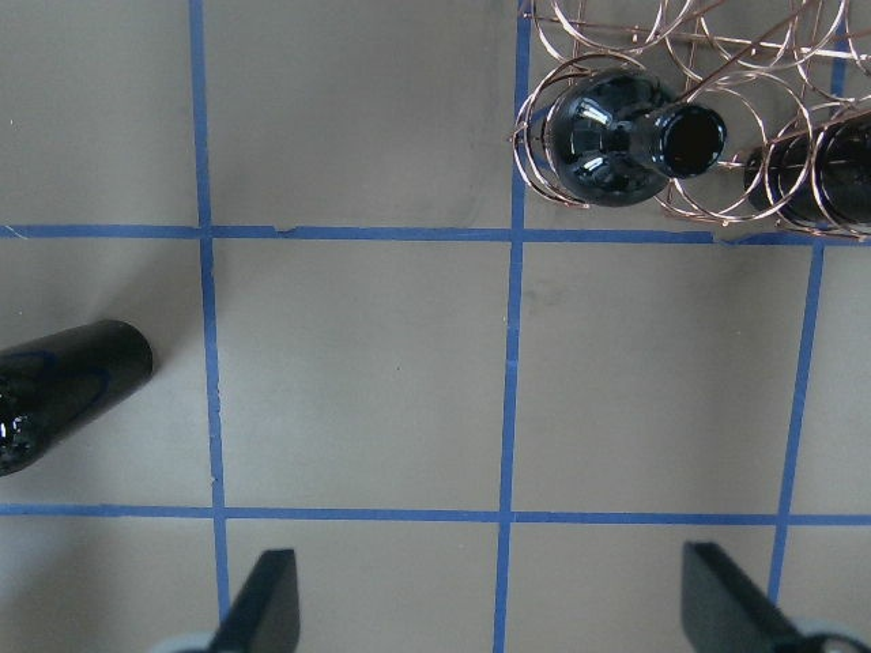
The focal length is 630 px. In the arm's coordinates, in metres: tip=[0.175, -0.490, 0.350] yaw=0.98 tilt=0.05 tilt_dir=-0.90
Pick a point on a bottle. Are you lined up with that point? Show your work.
Bottle: pixel (64, 377)
Going straight down, the gripper lands at: (460, 339)
Offset right in the picture: about -0.253 m
Offset up in the picture: about -0.003 m
Picture right, in the arm's axes = (cos(yaw), sin(yaw)) = (cos(0.98), sin(0.98)) = (0.557, 0.830)
Picture up, in the arm's axes = (-sin(yaw), cos(yaw)) = (-0.830, 0.557)
Move = offset right * picture right + offset up * picture up = -0.253 * (0.557, 0.830) + (-0.003) * (-0.830, 0.557) = (-0.138, -0.212) m
Goal = tip + move = (0.175, -0.490) + (-0.138, -0.212) = (0.037, -0.702) m
Distance to move = sqrt((-0.138)^2 + (-0.212)^2) = 0.253 m
Lined up (within 0.02 m)? 0.253 >= 0.02, so no
